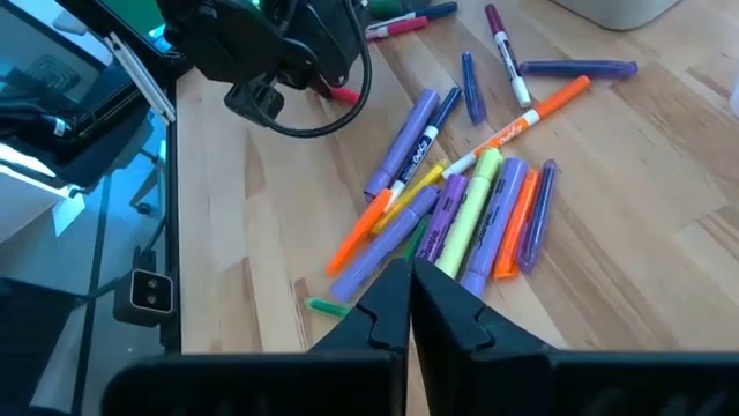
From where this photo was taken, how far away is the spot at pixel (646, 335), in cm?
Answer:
Roughly 21.5 centimeters from the viewpoint.
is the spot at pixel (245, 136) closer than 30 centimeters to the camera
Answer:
nope
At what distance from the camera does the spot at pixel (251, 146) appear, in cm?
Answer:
46.1 centimeters or so.
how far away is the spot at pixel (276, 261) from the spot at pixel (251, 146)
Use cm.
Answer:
It comes to 17.2 centimeters.
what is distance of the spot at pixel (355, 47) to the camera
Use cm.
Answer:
I'd say 32.0 centimeters.
